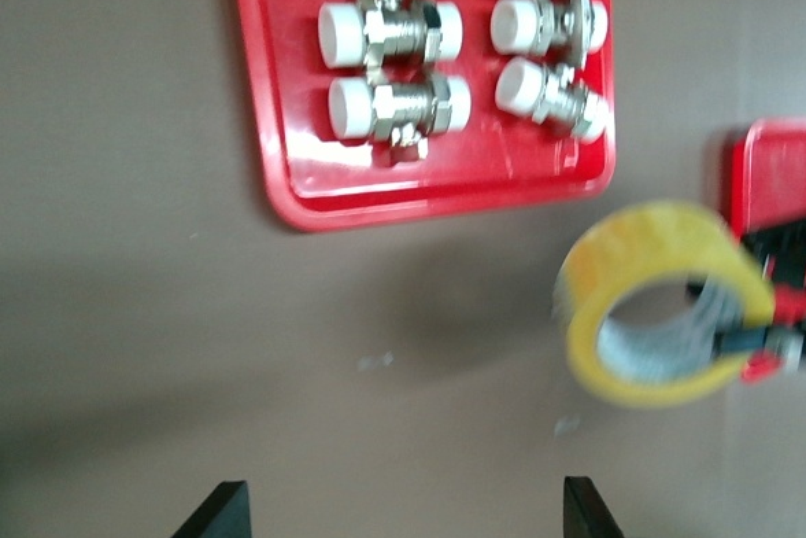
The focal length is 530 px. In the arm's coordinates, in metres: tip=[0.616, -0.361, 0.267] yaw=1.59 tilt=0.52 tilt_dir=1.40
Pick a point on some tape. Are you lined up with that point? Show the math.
Tape: at (662, 364)
Going straight down, the gripper lands at: (251, 317)
Error right in the image ≈ 0.233 m
Error up in the image ≈ -0.028 m
Image right, in the arm's axes = (cos(yaw), sin(yaw)) = (cos(1.59), sin(1.59)) = (-0.019, 1.000)
Image up, in the arm's axes = (-sin(yaw), cos(yaw)) = (-1.000, -0.019)
Move = error right · image right + error up · image up = 0.233 · (-0.019, 1.000) + (-0.028) · (-1.000, -0.019) = (0.024, 0.234) m
Goal = tip + move = (0.616, -0.361) + (0.024, 0.234) = (0.640, -0.127) m
Length of the move = √(0.024² + 0.234²) = 0.235 m
Lined up (within 0.02 m)? 0.235 ≥ 0.02, so no
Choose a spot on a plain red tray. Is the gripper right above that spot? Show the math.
Plain red tray: at (324, 184)
Going straight down, the gripper lands at: (251, 317)
Error right in the image ≈ 0.063 m
Error up in the image ≈ 0.097 m
Image right, in the arm's axes = (cos(yaw), sin(yaw)) = (cos(1.59), sin(1.59)) = (-0.019, 1.000)
Image up, in the arm's axes = (-sin(yaw), cos(yaw)) = (-1.000, -0.019)
Move = error right · image right + error up · image up = 0.063 · (-0.019, 1.000) + 0.097 · (-1.000, -0.019) = (-0.098, 0.061) m
Goal = tip + move = (0.616, -0.361) + (-0.098, 0.061) = (0.518, -0.300) m
Length of the move = √((-0.098)² + 0.061²) = 0.115 m
Lined up (within 0.02 m)? 0.115 ≥ 0.02, so no
